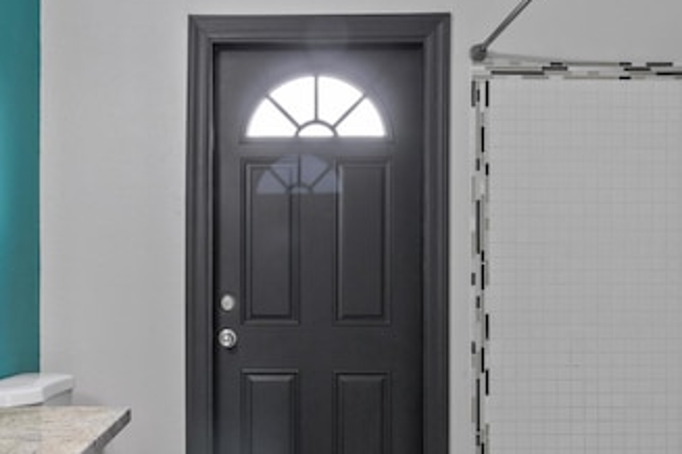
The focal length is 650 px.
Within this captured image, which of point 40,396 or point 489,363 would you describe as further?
point 489,363

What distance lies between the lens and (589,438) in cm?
238

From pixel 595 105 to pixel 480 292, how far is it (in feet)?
2.57

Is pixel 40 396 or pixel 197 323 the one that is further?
pixel 197 323

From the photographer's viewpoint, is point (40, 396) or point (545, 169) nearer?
point (40, 396)

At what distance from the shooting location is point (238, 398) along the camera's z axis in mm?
2375

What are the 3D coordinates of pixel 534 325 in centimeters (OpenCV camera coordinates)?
(68, 36, 241)

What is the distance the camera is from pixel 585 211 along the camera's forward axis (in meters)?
2.46

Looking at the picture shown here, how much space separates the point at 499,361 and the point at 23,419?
1.73 m

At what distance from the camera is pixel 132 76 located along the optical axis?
239 centimetres

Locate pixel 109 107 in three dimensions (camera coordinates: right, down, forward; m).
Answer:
(-0.85, -0.43, 2.37)

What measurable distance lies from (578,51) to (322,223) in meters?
1.10

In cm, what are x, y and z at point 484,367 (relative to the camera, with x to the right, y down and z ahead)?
(51, 51, 238)

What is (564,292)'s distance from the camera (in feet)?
7.98

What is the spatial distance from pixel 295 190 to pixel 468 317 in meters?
0.78

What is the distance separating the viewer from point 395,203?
2.51 m

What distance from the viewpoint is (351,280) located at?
96.7 inches

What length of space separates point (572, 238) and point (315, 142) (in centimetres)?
98

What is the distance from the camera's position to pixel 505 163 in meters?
2.47

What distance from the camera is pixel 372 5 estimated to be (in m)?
2.51

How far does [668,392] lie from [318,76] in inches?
67.4
